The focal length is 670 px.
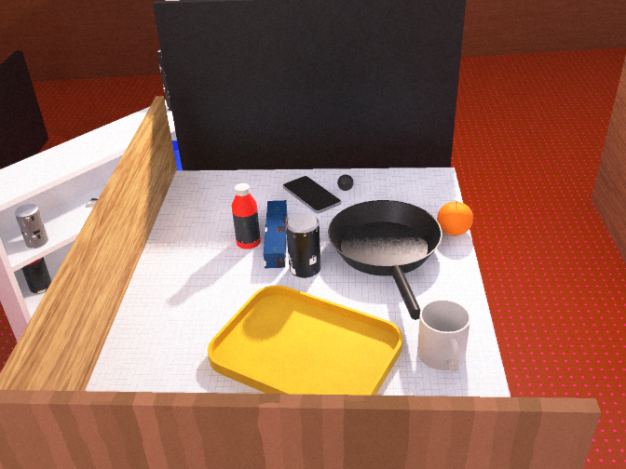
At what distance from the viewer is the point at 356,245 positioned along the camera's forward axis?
1454 millimetres

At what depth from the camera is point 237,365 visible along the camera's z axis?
1.183 metres

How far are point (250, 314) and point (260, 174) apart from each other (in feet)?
1.743

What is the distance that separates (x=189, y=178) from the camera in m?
1.721

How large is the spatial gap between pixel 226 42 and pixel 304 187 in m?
0.414

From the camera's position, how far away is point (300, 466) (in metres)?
0.815

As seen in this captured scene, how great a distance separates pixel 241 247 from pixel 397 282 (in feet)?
1.224

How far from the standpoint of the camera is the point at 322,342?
1.219m

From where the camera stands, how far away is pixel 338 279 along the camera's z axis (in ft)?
4.488

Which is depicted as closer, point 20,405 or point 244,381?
point 20,405

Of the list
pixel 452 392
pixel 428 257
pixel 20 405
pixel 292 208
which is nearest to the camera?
pixel 20 405

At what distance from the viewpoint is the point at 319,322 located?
1263mm

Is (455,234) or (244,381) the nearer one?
(244,381)

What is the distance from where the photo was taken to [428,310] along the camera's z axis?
1.176 metres

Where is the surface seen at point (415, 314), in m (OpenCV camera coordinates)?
(0.181, 0.140, 1.180)

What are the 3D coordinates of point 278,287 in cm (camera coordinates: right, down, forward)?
(-6.9, 10.4, 132.1)

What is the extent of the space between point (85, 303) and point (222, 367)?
0.262m
